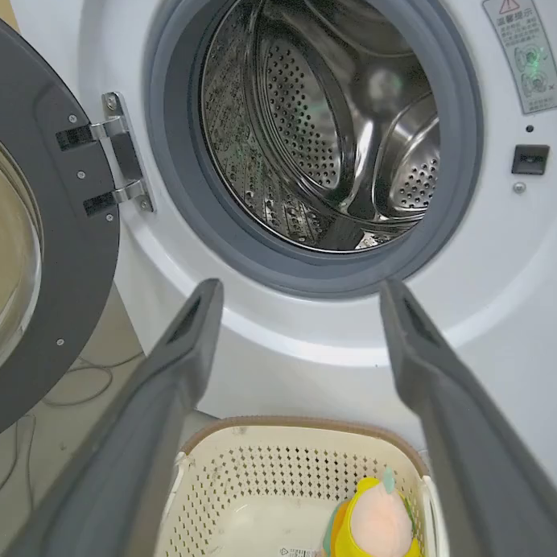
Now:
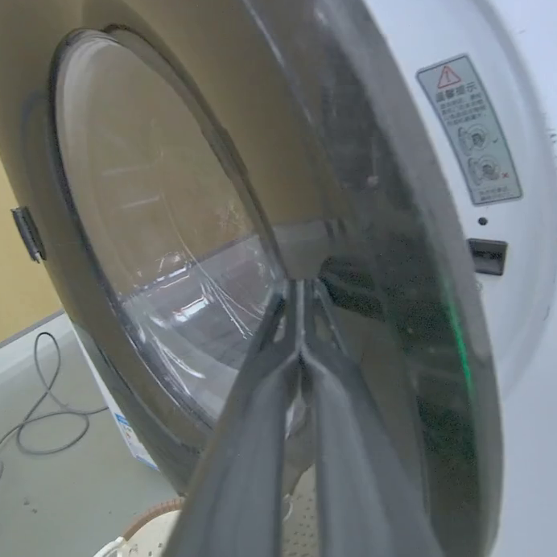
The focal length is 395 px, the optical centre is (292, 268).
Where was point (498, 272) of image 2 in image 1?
[540, 172]
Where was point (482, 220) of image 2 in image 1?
[529, 128]
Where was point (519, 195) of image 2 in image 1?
out of view
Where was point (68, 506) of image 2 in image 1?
hidden
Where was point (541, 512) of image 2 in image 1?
out of view
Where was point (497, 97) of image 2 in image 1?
[549, 20]
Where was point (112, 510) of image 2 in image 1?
hidden
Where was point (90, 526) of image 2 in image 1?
hidden
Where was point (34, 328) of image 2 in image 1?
hidden
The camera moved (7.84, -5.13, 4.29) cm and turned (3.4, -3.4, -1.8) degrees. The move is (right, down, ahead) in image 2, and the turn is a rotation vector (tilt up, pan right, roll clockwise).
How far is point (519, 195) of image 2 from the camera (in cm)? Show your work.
Same point in image 1: out of view, so can't triangulate
Estimated depth ≈ 21.5 cm
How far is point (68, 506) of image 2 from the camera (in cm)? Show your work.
Same point in image 1: hidden, so can't triangulate
Estimated depth ≈ 64.5 cm
